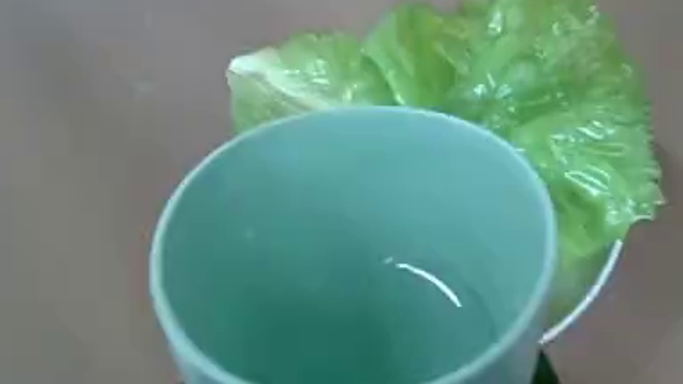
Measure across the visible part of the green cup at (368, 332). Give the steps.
Physical span ≈ 5.6 cm
Edge pixels: (164, 332), (540, 332)
Span in the image = 540 - 164 = 376 px
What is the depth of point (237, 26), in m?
0.37
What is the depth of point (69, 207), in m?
0.37
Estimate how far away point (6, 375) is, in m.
0.34
